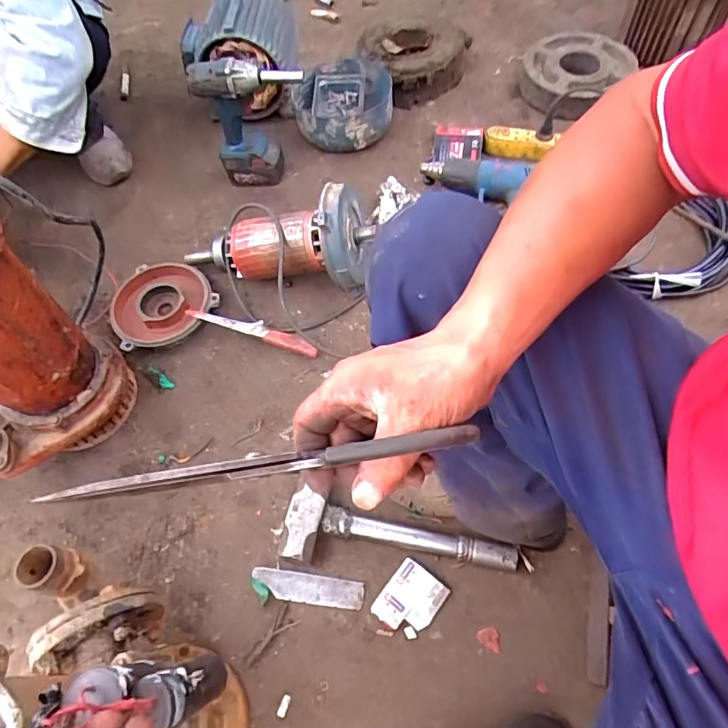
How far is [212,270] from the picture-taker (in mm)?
978

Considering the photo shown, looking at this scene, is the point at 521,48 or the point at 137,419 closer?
the point at 137,419

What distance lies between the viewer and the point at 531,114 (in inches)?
42.56

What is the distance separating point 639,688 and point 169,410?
73.4 cm

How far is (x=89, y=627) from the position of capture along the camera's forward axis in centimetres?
54.2

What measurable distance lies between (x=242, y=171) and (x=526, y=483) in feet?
2.753

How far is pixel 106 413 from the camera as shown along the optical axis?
0.771m

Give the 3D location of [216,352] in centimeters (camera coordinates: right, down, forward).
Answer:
(-25.7, -2.1, 89.2)

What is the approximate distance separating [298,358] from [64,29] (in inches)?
25.64

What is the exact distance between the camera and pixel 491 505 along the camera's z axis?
58.2 cm

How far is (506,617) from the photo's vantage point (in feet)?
2.162

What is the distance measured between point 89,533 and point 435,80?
3.546 ft

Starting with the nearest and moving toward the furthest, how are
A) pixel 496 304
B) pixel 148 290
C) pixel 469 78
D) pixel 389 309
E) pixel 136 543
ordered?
pixel 496 304 → pixel 389 309 → pixel 136 543 → pixel 148 290 → pixel 469 78

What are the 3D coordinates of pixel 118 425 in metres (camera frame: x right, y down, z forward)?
(-0.397, 0.100, 0.826)

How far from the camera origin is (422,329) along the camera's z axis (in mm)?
396

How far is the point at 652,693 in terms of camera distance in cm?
33.4

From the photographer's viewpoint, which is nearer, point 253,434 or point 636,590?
point 636,590

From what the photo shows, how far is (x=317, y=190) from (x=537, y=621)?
0.892 metres

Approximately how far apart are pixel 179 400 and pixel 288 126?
68.4cm

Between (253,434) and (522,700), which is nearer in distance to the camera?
(522,700)

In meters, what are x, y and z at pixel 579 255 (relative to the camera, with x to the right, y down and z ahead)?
(0.142, -0.072, 0.339)

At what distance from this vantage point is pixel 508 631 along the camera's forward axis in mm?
652

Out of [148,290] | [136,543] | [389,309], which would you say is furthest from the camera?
[148,290]
